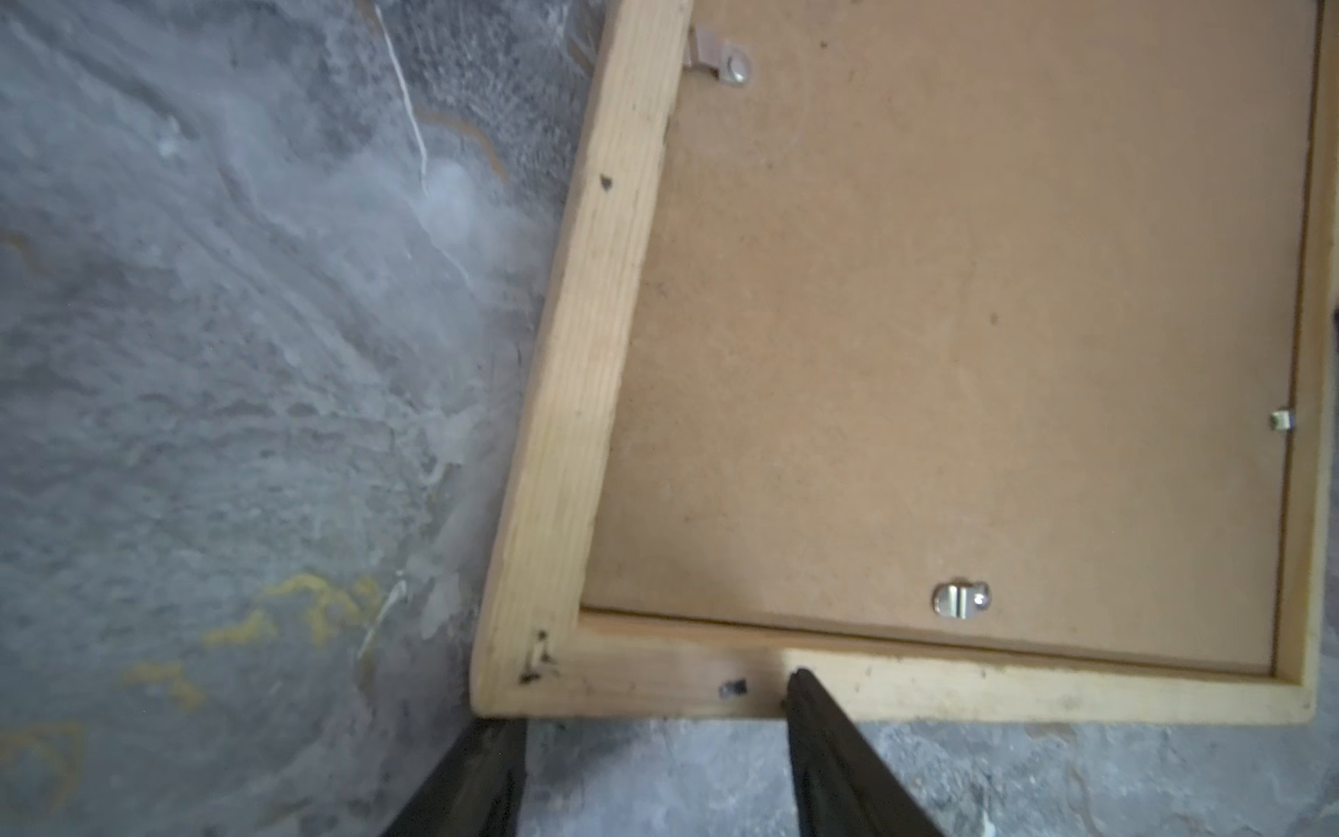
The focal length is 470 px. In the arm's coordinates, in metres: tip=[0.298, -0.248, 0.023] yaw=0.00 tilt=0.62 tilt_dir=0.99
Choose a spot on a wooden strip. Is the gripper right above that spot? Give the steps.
Wooden strip: at (537, 570)
Spot straight below the gripper: (651, 703)
Offset right in the picture: about -0.023 m
Offset up in the picture: about 0.026 m
Picture right, in the arm's axes = (cos(yaw), sin(yaw)) = (cos(0.00), sin(0.00)) = (1.000, 0.000)
Picture up, in the arm's axes = (-sin(yaw), cos(yaw)) = (0.000, 1.000)
Move = offset right * picture right + offset up * picture up = -0.023 * (1.000, 0.000) + 0.026 * (0.000, 1.000) = (-0.023, 0.026) m
Target = tip + move = (0.298, -0.248) + (-0.023, 0.026) = (0.275, -0.222) m
Distance to move = sqrt((-0.023)^2 + 0.026^2) = 0.035 m
Lined up (within 0.02 m)? 0.035 >= 0.02, so no
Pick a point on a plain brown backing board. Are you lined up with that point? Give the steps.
Plain brown backing board: at (959, 353)
Spot straight below the gripper: (651, 703)
Offset right in the picture: about 0.095 m
Offset up in the picture: about 0.072 m
Picture right, in the arm's axes = (cos(yaw), sin(yaw)) = (cos(0.00), sin(0.00)) = (1.000, 0.000)
Picture up, in the arm's axes = (-sin(yaw), cos(yaw)) = (0.000, 1.000)
Move = offset right * picture right + offset up * picture up = 0.095 * (1.000, 0.000) + 0.072 * (0.000, 1.000) = (0.095, 0.072) m
Target = tip + move = (0.298, -0.248) + (0.095, 0.072) = (0.393, -0.176) m
Distance to move = sqrt(0.095^2 + 0.072^2) = 0.119 m
Lined up (within 0.02 m)? 0.119 >= 0.02, so no
